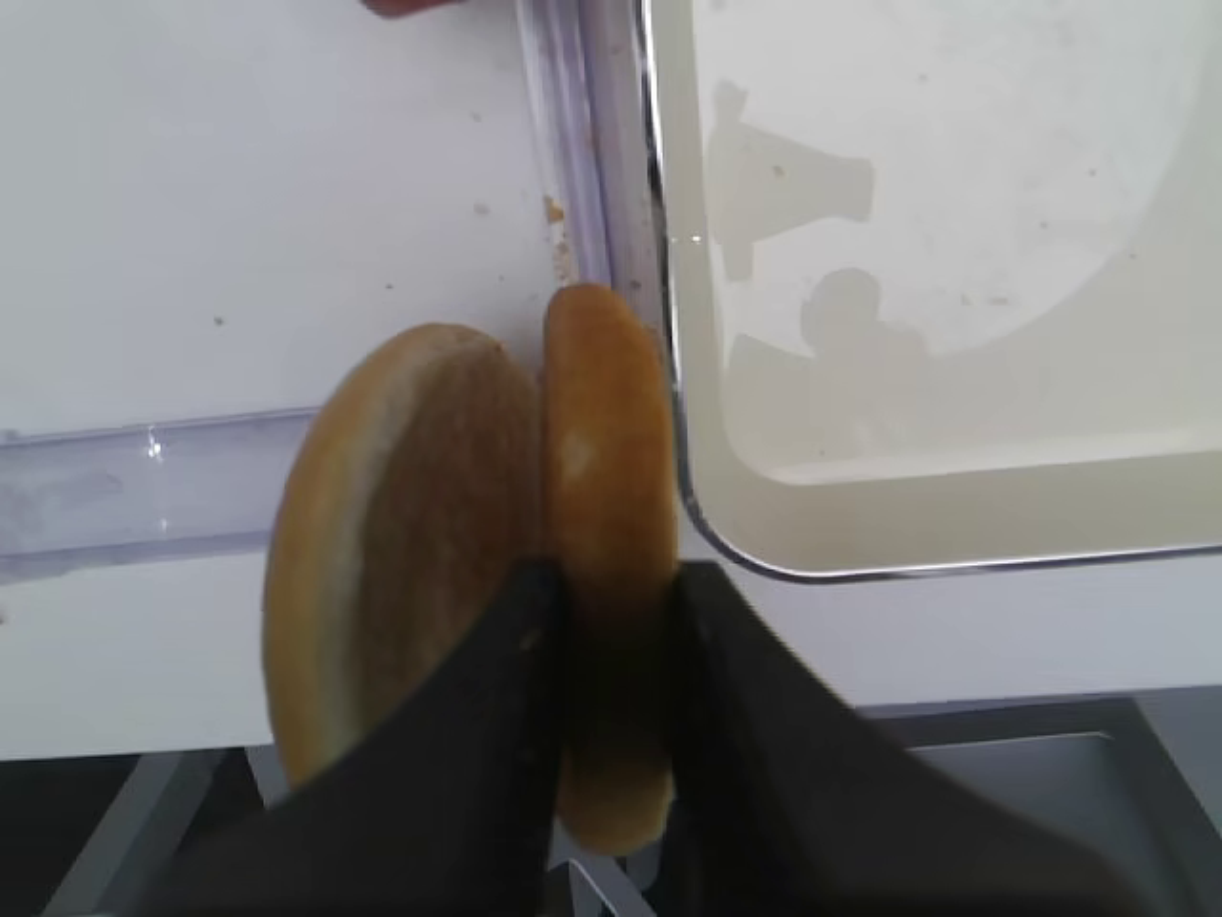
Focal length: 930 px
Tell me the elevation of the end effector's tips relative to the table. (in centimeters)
9.5 centimetres
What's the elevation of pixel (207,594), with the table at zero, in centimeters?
0.0 centimetres
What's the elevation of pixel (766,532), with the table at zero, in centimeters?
1.7 centimetres
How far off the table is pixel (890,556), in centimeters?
2.4 centimetres
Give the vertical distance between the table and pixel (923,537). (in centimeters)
1.9 centimetres
